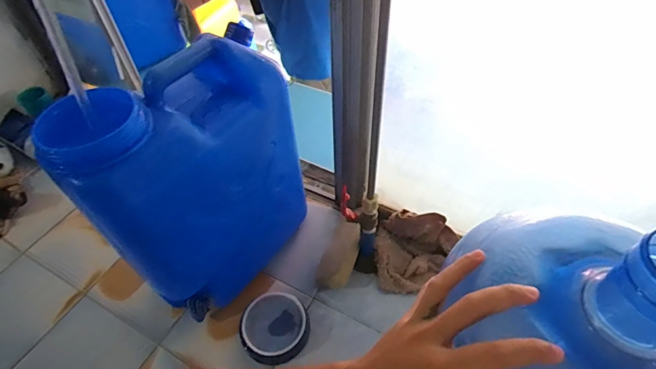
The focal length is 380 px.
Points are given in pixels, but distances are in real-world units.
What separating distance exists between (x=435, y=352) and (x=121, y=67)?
95.8cm

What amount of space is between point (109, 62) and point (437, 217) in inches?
40.91

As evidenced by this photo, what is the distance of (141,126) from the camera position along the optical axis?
0.430 m

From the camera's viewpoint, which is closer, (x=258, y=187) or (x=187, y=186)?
(x=187, y=186)

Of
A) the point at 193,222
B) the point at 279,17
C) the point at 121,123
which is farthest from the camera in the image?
the point at 279,17

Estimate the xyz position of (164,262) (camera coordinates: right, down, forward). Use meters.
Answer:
(-0.230, 0.111, 0.536)

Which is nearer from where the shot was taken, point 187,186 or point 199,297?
point 187,186

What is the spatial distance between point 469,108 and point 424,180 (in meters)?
0.150

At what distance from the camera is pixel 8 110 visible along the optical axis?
3.334 feet

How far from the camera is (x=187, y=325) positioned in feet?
2.236

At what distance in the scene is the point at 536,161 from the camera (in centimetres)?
58.9

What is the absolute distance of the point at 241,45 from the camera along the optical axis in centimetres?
51.8

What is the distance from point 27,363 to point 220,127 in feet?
1.828

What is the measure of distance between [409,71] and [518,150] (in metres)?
0.216

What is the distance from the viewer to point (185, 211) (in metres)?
0.499

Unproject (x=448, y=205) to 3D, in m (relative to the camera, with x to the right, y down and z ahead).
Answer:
(0.220, 0.039, 0.692)

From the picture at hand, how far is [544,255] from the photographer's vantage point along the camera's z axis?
1.064 feet

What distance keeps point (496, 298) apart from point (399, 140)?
0.391 metres

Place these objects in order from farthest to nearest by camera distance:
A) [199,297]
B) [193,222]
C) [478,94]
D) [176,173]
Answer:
1. [199,297]
2. [478,94]
3. [193,222]
4. [176,173]

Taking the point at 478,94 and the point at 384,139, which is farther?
the point at 384,139

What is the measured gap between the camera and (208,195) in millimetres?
514

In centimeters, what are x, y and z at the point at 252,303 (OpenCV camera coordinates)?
(-13.3, 21.0, 67.2)

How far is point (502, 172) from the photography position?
0.626m
